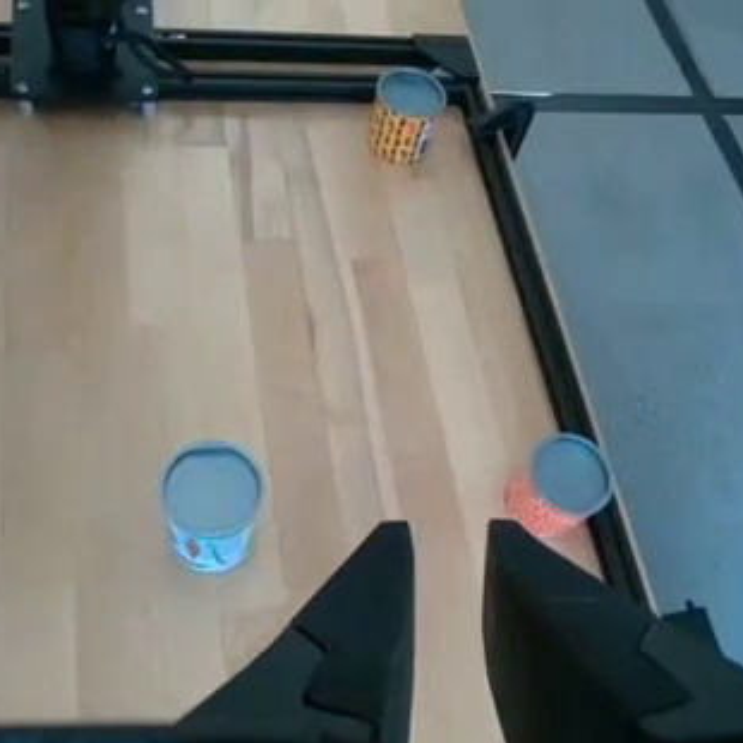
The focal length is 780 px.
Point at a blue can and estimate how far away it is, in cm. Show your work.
Position in the image: (212, 480)
Edges: (164, 506), (260, 506)
Apparent span = 260 - 164 = 96 px
Real span ≈ 5.9 cm
Depth = focal length · real span / apparent span = 780 · 5.9 / 96 = 47.9 cm
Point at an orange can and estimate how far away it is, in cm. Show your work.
Position in the image: (408, 94)
Edges: (398, 161), (417, 69)
Apparent span = √((417 - 398)² + (161 - 69)²) = 94 px
Real span ≈ 8.5 cm
Depth = focal length · real span / apparent span = 780 · 8.5 / 94 = 70.5 cm
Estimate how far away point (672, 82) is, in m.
2.288
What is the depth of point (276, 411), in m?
0.608
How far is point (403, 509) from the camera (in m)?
0.591
